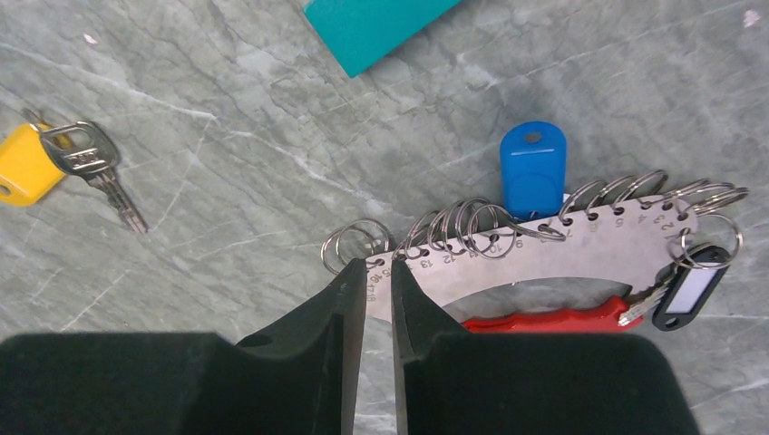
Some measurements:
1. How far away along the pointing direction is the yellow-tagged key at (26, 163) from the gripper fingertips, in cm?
Looks like 4 centimetres.
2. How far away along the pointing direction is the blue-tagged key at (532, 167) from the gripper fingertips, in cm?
Looks like 2 centimetres.
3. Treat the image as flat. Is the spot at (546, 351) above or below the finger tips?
In the image, the spot at (546, 351) is below the finger tips.
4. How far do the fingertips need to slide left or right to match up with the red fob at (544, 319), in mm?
Roughly 82 millimetres right.
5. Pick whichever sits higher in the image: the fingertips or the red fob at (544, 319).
The fingertips are higher in the image.
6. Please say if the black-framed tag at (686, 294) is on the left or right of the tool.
It's right for the black-framed tag at (686, 294).
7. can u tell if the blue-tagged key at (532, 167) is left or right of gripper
Should be right.
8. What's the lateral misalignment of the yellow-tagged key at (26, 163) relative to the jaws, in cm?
Around 14 centimetres left.
